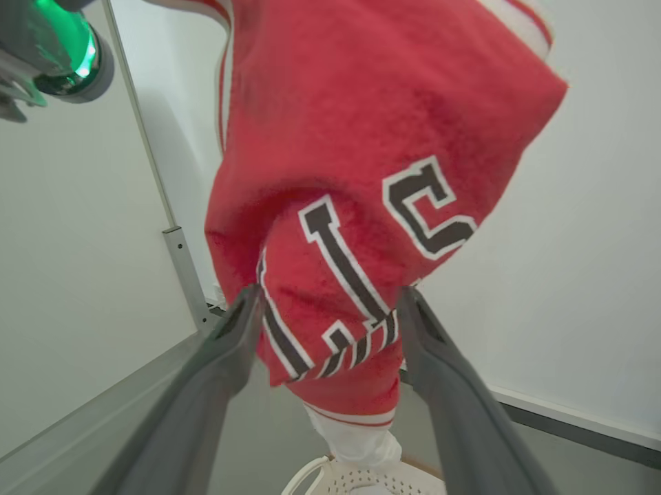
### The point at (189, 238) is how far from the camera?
109.5 cm

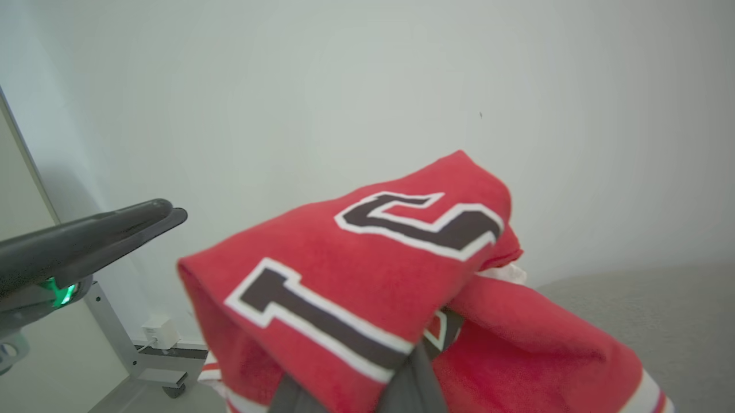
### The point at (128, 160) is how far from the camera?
72.6 cm

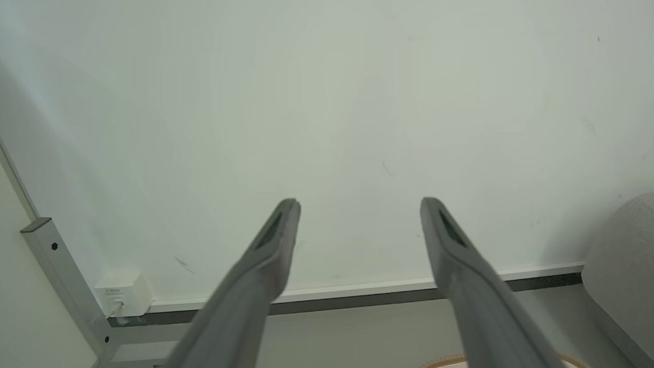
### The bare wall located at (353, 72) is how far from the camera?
54.4 cm

